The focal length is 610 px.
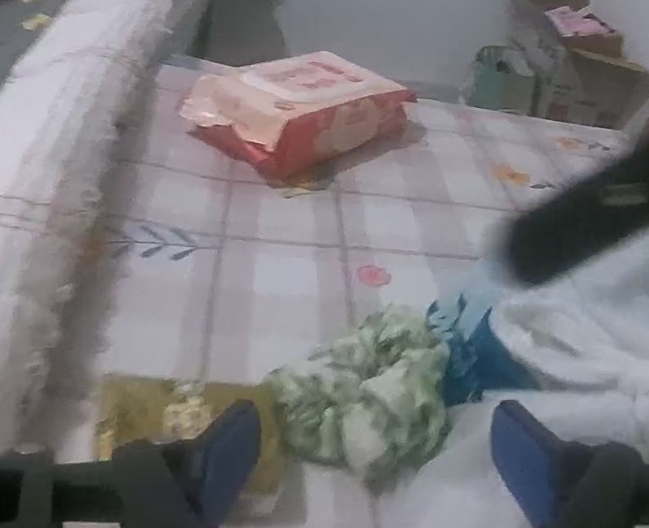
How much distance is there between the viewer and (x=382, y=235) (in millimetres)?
430

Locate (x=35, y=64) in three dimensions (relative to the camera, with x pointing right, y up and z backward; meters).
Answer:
(-0.267, 0.180, -0.486)

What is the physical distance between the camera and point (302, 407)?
269mm

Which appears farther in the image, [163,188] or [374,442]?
[163,188]

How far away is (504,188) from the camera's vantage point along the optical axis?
51.8 centimetres

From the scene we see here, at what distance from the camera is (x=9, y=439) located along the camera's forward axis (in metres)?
0.21

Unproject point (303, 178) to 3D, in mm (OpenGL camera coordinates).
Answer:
(-18, 68, -481)

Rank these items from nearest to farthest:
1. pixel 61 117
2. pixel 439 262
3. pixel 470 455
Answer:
pixel 470 455 → pixel 61 117 → pixel 439 262

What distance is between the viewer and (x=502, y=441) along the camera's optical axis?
12.1cm

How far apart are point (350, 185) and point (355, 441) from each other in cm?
27.1

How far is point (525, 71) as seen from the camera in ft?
5.86

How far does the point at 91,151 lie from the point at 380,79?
0.29 meters

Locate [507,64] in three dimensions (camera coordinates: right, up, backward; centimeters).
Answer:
(58.7, 65.4, -183.2)

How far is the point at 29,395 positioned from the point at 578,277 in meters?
0.25

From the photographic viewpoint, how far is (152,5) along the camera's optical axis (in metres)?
0.67

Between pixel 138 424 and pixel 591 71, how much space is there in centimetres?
180.2

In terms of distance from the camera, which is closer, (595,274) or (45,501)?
(45,501)

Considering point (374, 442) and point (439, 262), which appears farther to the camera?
point (439, 262)

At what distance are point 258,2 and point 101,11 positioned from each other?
1.37m

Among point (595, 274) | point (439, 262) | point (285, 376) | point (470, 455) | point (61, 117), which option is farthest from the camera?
point (439, 262)

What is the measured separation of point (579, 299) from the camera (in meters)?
0.25

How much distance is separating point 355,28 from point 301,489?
1938 millimetres

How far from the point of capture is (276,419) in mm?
260
